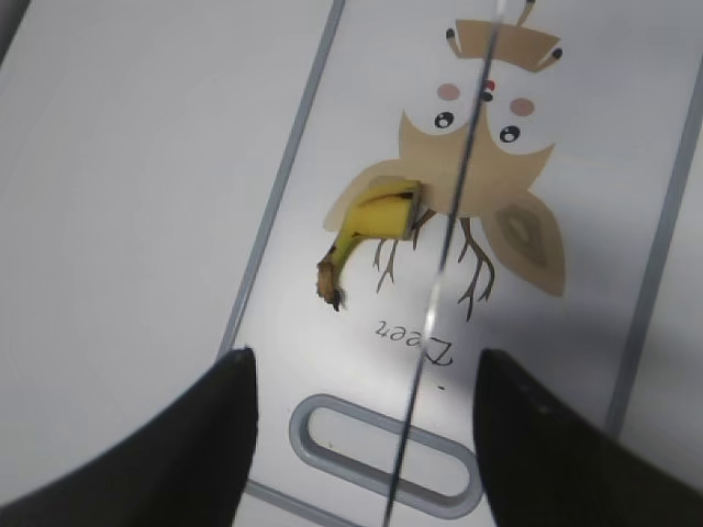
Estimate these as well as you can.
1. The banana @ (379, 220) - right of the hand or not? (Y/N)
Y
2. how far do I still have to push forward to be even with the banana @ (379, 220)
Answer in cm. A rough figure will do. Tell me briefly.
Looking down the gripper's axis, the fingertips are behind the banana @ (379, 220) by 18 cm.
